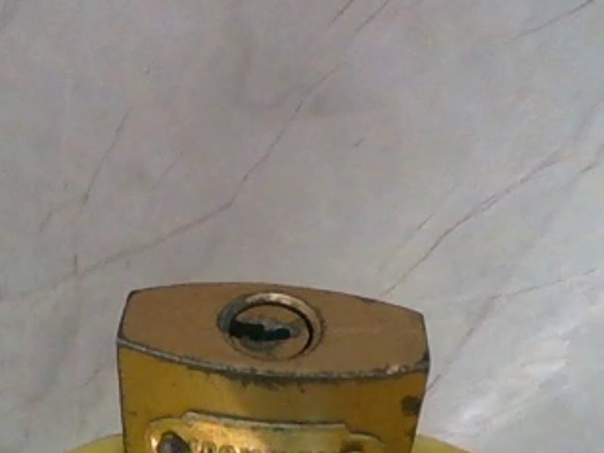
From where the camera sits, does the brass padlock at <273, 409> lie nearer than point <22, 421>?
yes

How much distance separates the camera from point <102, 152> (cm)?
13.1cm

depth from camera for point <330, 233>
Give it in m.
0.135m

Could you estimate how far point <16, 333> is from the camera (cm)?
13.5cm

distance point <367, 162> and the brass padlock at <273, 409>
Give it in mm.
72mm

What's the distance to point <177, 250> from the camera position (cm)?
13.4cm

